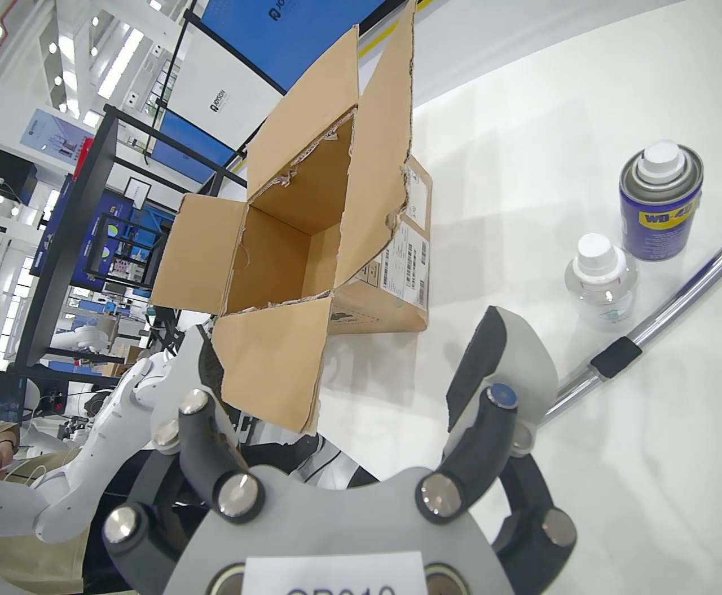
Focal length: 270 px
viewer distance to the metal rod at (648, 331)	198 mm
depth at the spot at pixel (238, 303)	491 mm
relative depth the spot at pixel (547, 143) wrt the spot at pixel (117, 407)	-192 mm
